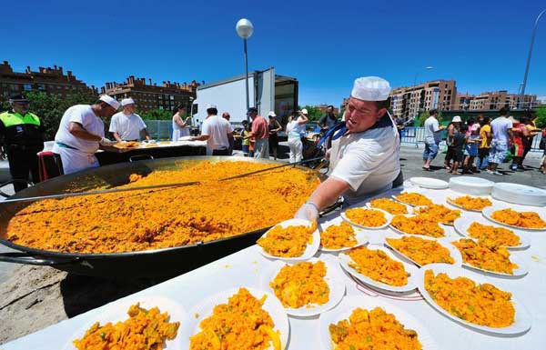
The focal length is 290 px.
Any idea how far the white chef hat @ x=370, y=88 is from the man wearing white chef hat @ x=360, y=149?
About 1.1 ft.

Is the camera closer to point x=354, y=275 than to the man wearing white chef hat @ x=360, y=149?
Yep.

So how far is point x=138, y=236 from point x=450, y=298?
About 4.8 ft.

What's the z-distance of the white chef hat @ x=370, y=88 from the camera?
About 5.0 ft.

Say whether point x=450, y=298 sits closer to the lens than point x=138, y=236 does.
Yep.

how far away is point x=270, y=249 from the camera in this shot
About 3.9 ft.

